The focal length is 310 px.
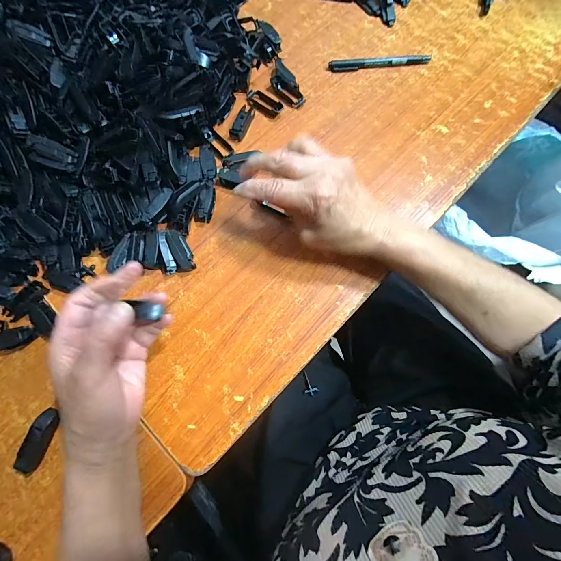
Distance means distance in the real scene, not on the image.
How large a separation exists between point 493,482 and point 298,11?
0.606 meters

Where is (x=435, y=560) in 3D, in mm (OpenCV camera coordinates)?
(93, 167, 184)

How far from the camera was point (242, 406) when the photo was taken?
30.9 centimetres

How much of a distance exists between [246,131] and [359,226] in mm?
222

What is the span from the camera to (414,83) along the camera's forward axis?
0.419 metres

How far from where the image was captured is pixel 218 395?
1.026ft

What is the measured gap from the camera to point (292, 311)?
1.103 feet

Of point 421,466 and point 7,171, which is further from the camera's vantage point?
point 7,171

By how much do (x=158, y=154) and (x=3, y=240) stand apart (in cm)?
18.8

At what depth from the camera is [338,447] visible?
0.327 metres

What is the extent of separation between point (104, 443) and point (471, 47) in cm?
64.0

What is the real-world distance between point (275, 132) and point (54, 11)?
0.304m

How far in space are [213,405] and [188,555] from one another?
2.344ft

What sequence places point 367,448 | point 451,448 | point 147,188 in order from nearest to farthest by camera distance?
point 451,448
point 367,448
point 147,188

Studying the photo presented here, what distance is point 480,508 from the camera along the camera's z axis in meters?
0.190

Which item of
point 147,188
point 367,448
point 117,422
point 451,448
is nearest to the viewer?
point 451,448

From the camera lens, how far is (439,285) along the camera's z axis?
0.985 feet

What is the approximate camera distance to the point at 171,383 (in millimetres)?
316

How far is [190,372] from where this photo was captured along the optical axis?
319 millimetres

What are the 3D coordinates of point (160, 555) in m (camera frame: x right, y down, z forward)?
(-0.287, 0.661, 0.742)

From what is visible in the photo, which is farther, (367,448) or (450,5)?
(450,5)

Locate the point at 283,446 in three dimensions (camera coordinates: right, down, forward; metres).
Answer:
(0.004, 0.196, 0.365)

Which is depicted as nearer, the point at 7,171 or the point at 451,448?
the point at 451,448
